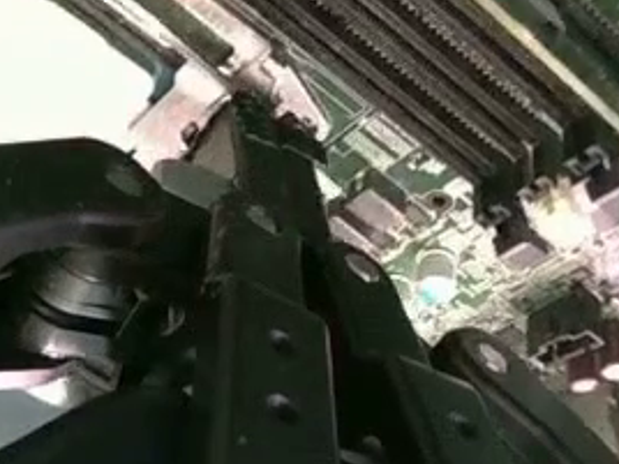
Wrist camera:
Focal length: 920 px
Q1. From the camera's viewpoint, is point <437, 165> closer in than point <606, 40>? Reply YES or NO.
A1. NO

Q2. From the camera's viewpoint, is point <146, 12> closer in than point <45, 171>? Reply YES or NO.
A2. NO

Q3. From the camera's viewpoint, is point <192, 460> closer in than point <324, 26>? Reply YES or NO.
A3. YES

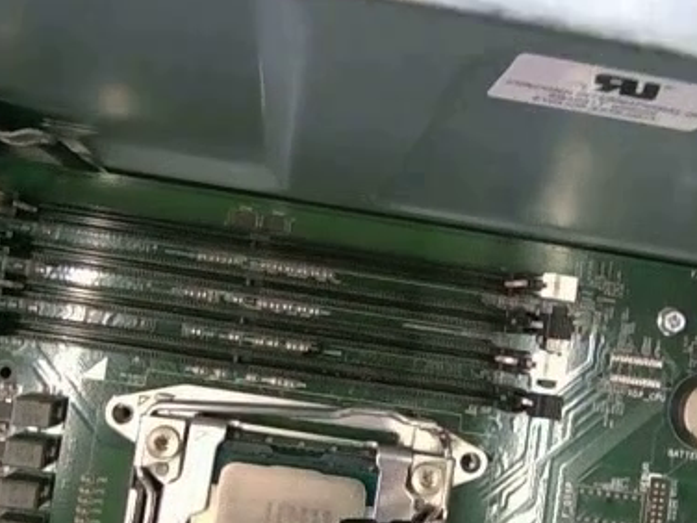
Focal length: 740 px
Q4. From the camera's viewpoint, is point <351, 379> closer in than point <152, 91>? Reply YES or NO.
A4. NO

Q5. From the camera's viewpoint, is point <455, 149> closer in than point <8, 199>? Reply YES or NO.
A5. YES

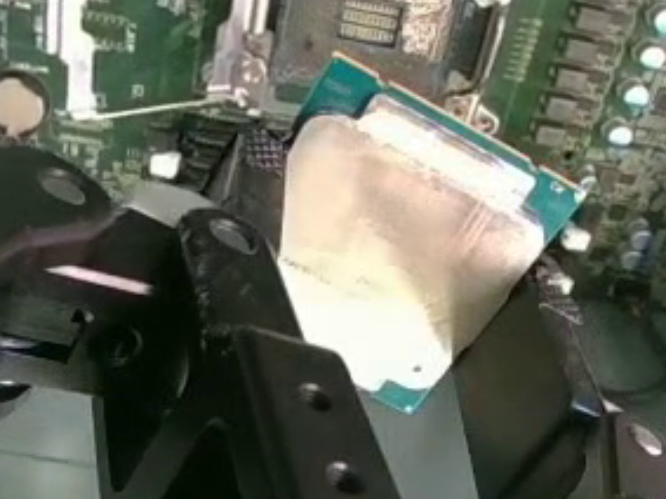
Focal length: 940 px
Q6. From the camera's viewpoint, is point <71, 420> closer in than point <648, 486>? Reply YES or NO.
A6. NO

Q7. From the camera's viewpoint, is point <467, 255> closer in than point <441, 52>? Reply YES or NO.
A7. YES

